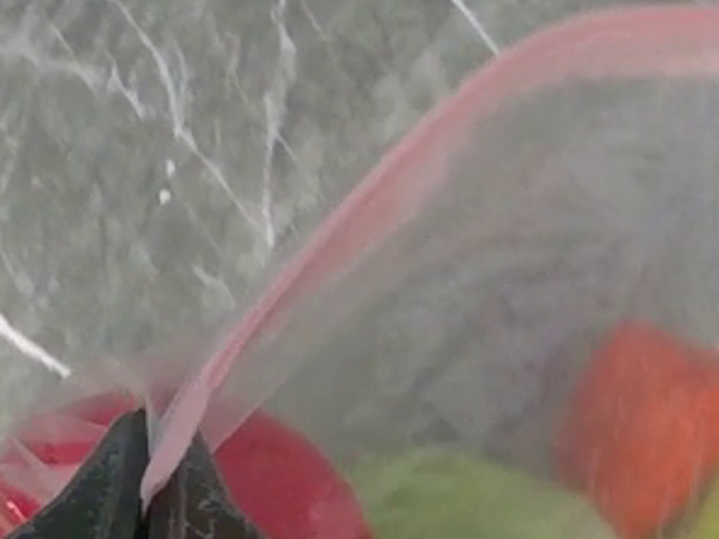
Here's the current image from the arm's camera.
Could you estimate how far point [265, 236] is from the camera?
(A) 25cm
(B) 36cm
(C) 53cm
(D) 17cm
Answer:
B
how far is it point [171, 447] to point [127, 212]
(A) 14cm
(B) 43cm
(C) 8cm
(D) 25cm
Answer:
D
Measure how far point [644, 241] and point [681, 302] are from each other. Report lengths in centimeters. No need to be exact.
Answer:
2cm
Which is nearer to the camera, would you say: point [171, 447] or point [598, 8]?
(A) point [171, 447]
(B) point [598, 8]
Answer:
A
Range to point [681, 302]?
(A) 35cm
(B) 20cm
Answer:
A
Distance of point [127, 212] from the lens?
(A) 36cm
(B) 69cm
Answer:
A
